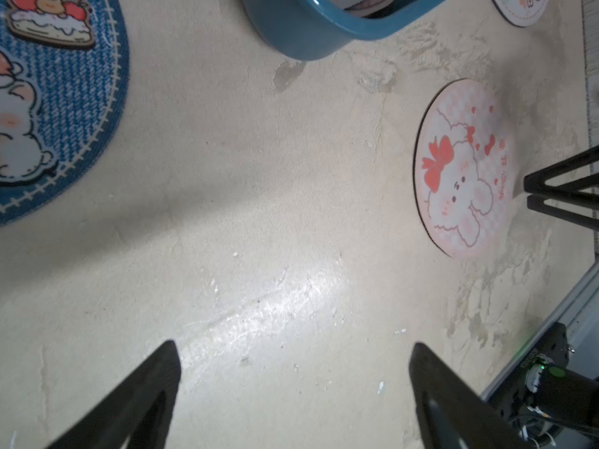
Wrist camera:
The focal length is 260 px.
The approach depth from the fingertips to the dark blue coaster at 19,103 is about 66 millimeters.
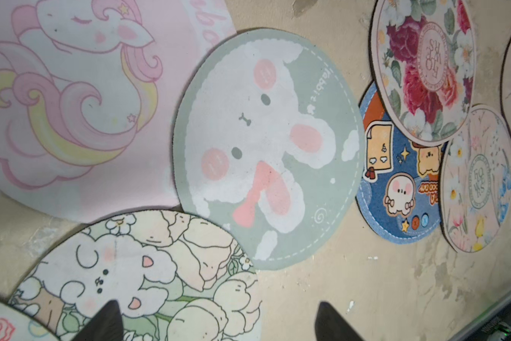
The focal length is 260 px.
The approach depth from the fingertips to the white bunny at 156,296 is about 57 millimeters.
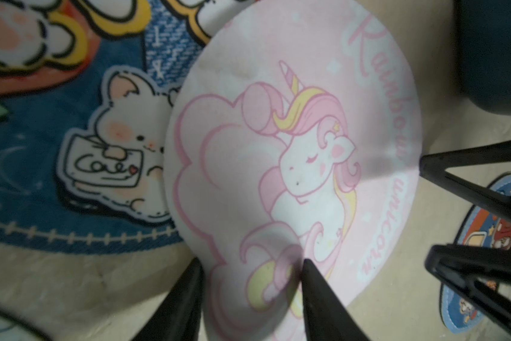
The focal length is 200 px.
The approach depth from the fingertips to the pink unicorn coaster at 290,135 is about 26 millimeters.
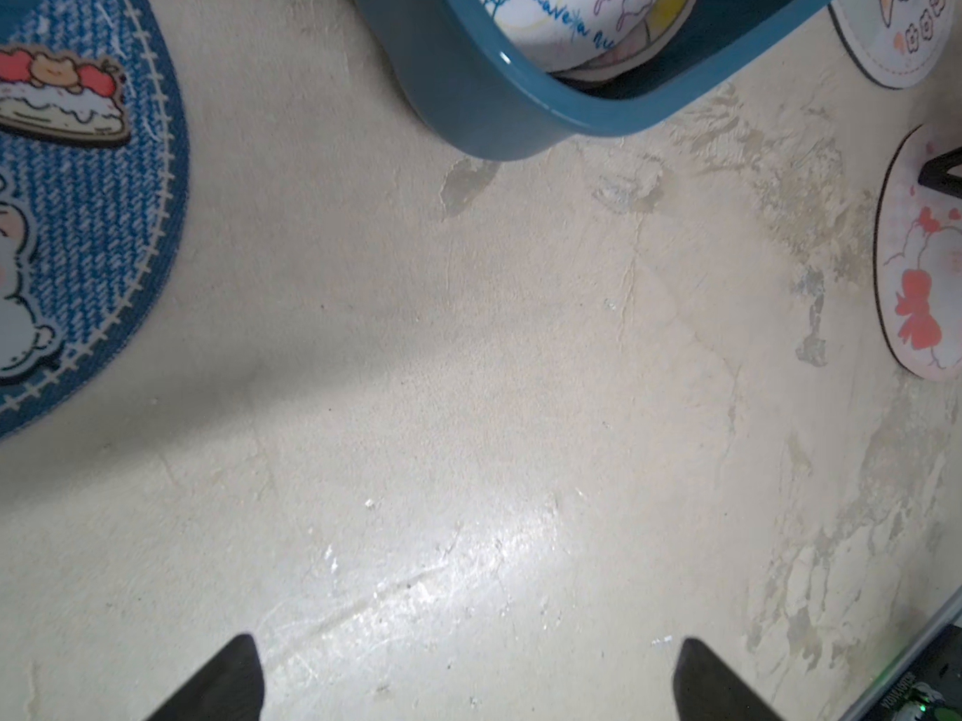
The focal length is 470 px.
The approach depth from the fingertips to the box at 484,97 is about 86 millimeters.
